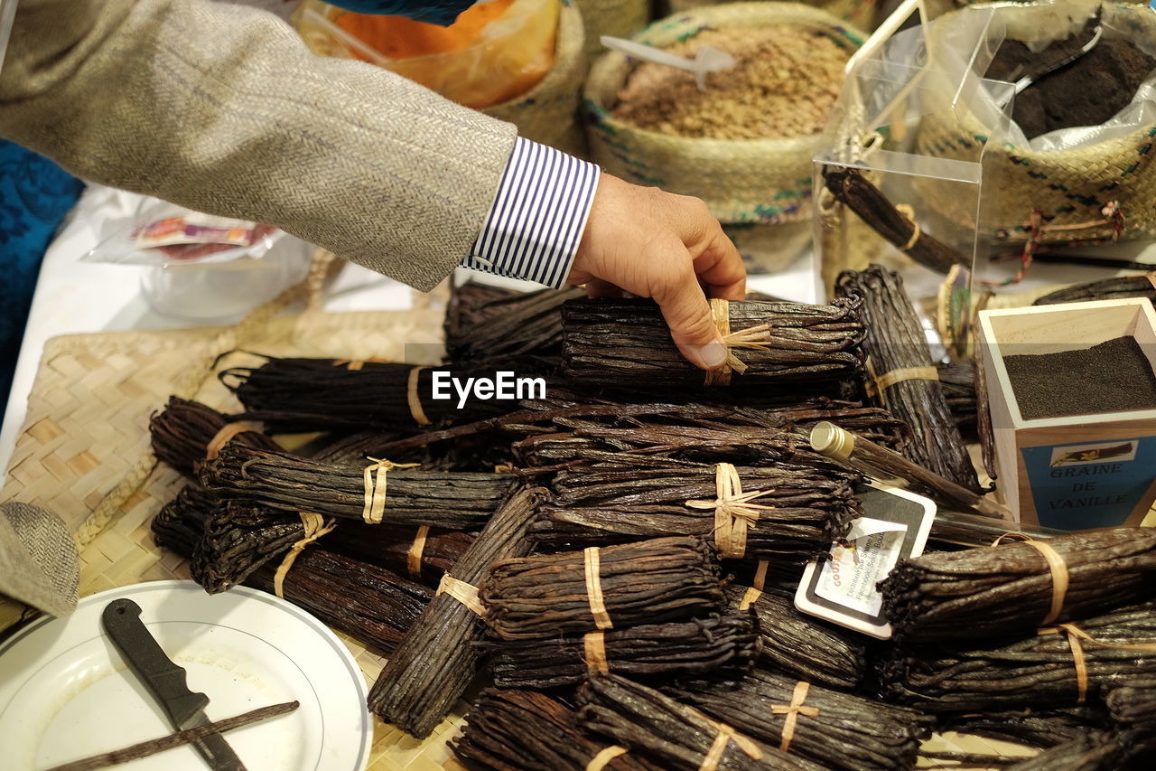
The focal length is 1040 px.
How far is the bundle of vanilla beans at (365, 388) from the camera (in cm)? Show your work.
Edge pixels: (233, 392), (549, 392)
Real size ≈ 20.7 cm
Apparent size = 549 - 233 = 316 px
Distance = focal length · real size / apparent size = 1040 · 20.7 / 316 = 68.1 cm
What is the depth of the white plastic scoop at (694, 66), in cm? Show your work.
Edge pixels: (600, 36), (705, 83)
Real size ≈ 9.5 cm
Apparent size = √((705 - 600)² + (83 - 36)²) = 115 px
Distance = focal length · real size / apparent size = 1040 · 9.5 / 115 = 85.9 cm
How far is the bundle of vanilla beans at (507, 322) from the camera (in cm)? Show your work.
Edge pixels: (452, 296), (586, 296)
Real size ≈ 9.2 cm
Apparent size = 586 - 452 = 134 px
Distance = focal length · real size / apparent size = 1040 · 9.2 / 134 = 71.4 cm
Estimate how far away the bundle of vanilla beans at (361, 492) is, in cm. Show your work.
Edge pixels: (199, 470), (499, 506)
Real size ≈ 17.4 cm
Apparent size = √((499 - 199)² + (506 - 470)²) = 302 px
Distance = focal length · real size / apparent size = 1040 · 17.4 / 302 = 59.9 cm
